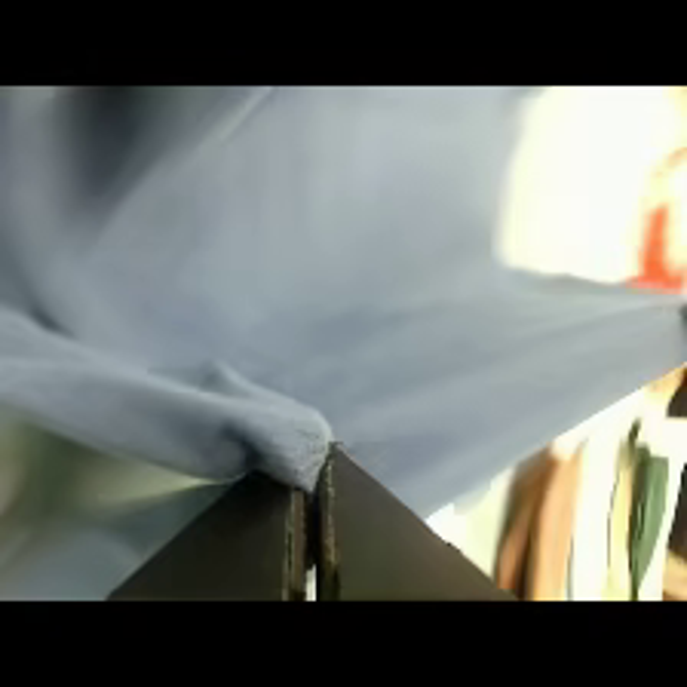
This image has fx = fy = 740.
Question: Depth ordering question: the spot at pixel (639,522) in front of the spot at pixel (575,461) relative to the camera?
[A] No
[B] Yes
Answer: [A]

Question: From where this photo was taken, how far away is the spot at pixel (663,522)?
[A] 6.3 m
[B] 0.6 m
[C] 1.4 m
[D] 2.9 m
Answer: [C]

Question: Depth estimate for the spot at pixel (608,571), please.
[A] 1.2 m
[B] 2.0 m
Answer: [A]

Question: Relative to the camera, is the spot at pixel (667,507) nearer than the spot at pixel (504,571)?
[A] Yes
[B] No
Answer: [B]

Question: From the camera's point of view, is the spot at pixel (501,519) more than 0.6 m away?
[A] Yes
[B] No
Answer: [A]

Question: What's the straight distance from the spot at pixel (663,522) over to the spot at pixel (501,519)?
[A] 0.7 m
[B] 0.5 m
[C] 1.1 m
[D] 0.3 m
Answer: [A]

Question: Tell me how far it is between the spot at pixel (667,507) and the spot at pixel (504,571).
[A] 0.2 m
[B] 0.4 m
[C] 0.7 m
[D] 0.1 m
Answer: [C]

